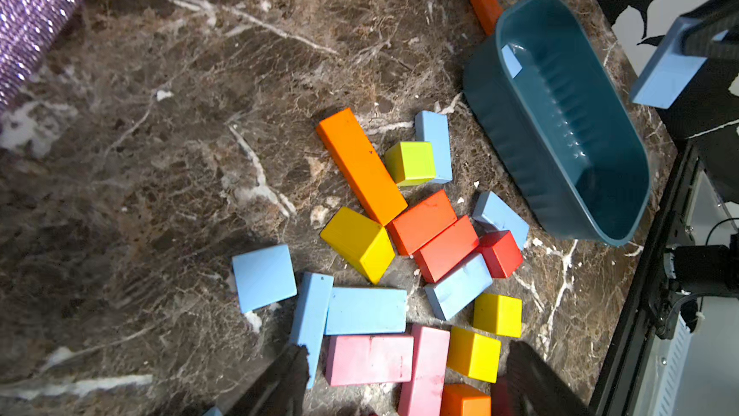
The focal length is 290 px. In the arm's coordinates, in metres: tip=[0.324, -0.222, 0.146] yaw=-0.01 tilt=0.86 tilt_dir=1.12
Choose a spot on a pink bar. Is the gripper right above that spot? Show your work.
Pink bar: pixel (420, 399)
Where the gripper would land: (328, 317)
Offset right in the picture: about 0.072 m
Offset up in the picture: about -0.054 m
Picture right, in the arm's axes = (cos(yaw), sin(yaw)) = (cos(-0.01), sin(-0.01)) = (1.000, -0.010)
Picture up, in the arm's axes = (-sin(yaw), cos(yaw)) = (0.010, 1.000)
Move = offset right * picture right + offset up * picture up = 0.072 * (1.000, -0.010) + (-0.054) * (0.010, 1.000) = (0.071, -0.055) m
Target = tip + move = (0.324, -0.222) + (0.071, -0.055) = (0.395, -0.277) m
Length of the move = sqrt(0.071^2 + (-0.055)^2) = 0.090 m
Lined up (within 0.02 m)? 0.090 >= 0.02, so no
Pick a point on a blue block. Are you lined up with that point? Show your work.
Blue block: pixel (263, 270)
Where the gripper would land: (328, 317)
Offset right in the picture: about -0.042 m
Offset up in the picture: about 0.028 m
Picture right, in the arm's axes = (cos(yaw), sin(yaw)) = (cos(-0.01), sin(-0.01)) = (1.000, -0.010)
Picture up, in the arm's axes = (-sin(yaw), cos(yaw)) = (0.010, 1.000)
Move = offset right * picture right + offset up * picture up = -0.042 * (1.000, -0.010) + 0.028 * (0.010, 1.000) = (-0.042, 0.028) m
Target = tip + move = (0.324, -0.222) + (-0.042, 0.028) = (0.282, -0.194) m
Length of the move = sqrt((-0.042)^2 + 0.028^2) = 0.050 m
Lined up (within 0.02 m)? 0.050 >= 0.02, so no
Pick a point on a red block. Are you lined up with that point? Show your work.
Red block: pixel (454, 244)
Where the gripper would land: (328, 317)
Offset right in the picture: about 0.104 m
Offset up in the picture: about 0.051 m
Picture right, in the arm's axes = (cos(yaw), sin(yaw)) = (cos(-0.01), sin(-0.01)) = (1.000, -0.010)
Picture up, in the arm's axes = (-sin(yaw), cos(yaw)) = (0.010, 1.000)
Move = offset right * picture right + offset up * picture up = 0.104 * (1.000, -0.010) + 0.051 * (0.010, 1.000) = (0.105, 0.050) m
Target = tip + move = (0.324, -0.222) + (0.105, 0.050) = (0.429, -0.172) m
Length of the move = sqrt(0.105^2 + 0.050^2) = 0.116 m
Lined up (within 0.02 m)? 0.116 >= 0.02, so no
